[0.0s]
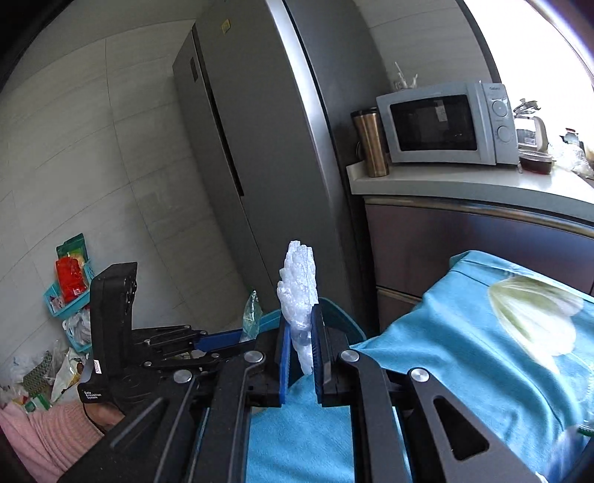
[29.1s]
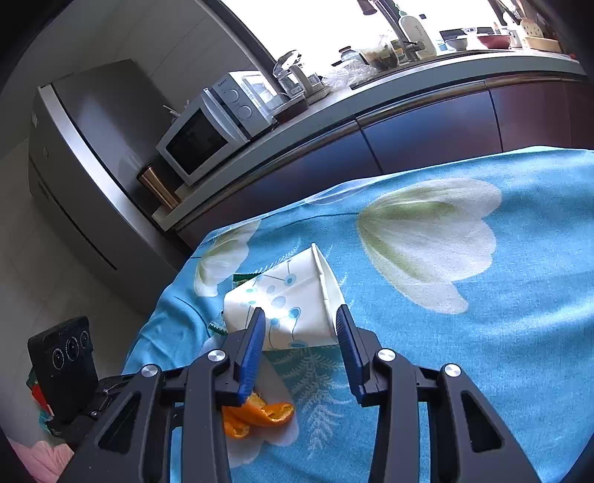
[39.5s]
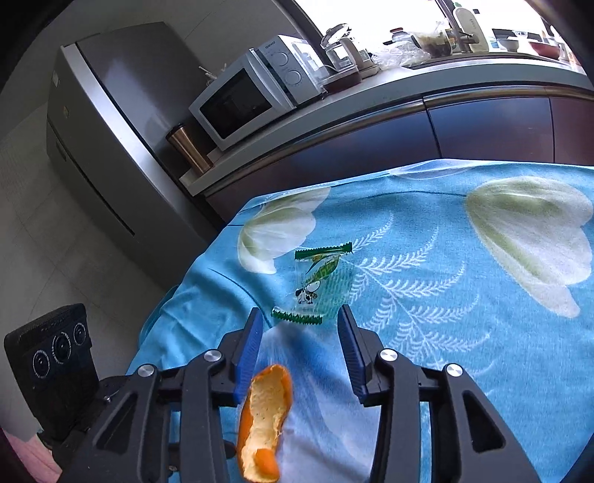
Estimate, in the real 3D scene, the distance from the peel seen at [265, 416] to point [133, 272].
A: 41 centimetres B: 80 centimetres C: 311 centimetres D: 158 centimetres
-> D
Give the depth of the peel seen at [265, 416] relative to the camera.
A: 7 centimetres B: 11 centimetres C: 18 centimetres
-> B
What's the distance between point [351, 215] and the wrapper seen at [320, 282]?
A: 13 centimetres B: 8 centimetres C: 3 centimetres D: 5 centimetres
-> B
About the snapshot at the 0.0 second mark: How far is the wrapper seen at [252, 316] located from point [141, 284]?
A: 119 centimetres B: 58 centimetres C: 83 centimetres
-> A
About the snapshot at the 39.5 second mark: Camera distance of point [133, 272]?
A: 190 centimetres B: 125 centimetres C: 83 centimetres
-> B
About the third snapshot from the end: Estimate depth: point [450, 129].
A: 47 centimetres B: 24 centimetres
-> A
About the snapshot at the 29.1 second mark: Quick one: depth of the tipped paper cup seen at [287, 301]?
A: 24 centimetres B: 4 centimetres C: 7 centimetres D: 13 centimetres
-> D
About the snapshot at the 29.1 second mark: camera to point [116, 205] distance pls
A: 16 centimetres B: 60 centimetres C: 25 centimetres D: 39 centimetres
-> B
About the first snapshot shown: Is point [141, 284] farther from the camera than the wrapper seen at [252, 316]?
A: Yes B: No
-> A
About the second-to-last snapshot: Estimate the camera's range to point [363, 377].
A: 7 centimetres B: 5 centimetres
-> A
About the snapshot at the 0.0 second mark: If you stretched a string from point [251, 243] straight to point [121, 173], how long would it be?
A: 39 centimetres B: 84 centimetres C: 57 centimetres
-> B
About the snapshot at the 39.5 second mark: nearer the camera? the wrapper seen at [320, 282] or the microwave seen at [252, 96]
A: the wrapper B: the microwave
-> A
